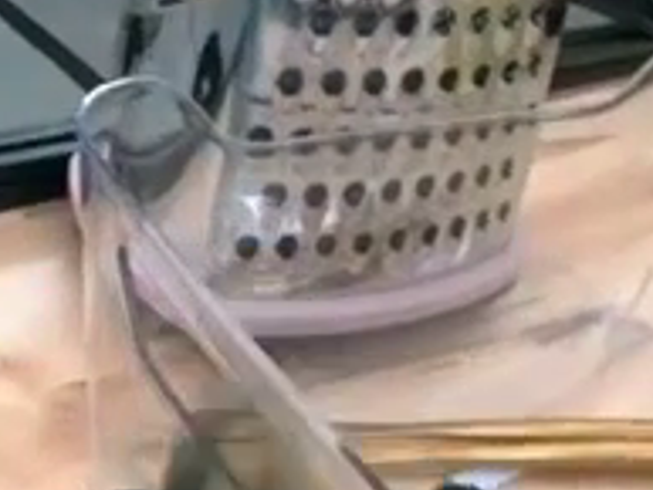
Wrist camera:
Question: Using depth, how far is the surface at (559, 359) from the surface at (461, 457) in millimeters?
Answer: approx. 76 mm

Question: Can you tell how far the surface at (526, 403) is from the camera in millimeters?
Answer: approx. 380 mm

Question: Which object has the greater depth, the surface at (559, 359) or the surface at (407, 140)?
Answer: the surface at (559, 359)

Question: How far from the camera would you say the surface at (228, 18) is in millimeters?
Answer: approx. 308 mm

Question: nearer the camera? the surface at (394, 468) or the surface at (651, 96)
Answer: the surface at (394, 468)

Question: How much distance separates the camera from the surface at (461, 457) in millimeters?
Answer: approx. 347 mm

